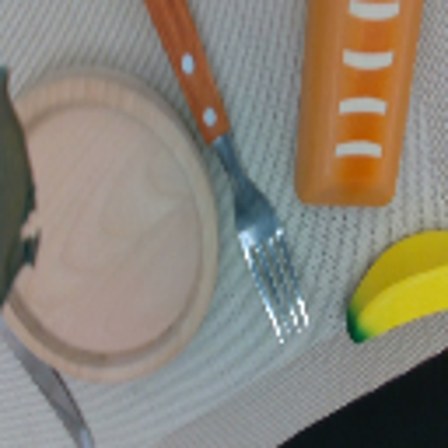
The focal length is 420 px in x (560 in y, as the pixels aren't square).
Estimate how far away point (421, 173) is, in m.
0.229
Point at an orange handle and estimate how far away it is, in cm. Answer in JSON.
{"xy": [204, 99], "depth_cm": 20.7}
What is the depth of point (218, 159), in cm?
22.2
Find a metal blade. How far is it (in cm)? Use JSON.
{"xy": [54, 393], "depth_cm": 27.8}
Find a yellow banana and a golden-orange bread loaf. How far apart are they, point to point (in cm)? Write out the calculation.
Yellow banana: pixel (404, 288), depth ≈ 22.4 cm
Golden-orange bread loaf: pixel (358, 96), depth ≈ 18.9 cm
Offset in the image plane ≈ 7.6 cm
Depth offset = 22.4 − 18.9 = 3.5 cm
Distance = √(offset in the image plane² + depth offset²) = √(7.6² + 3.5²) = 8.4 cm
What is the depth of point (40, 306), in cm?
24.4
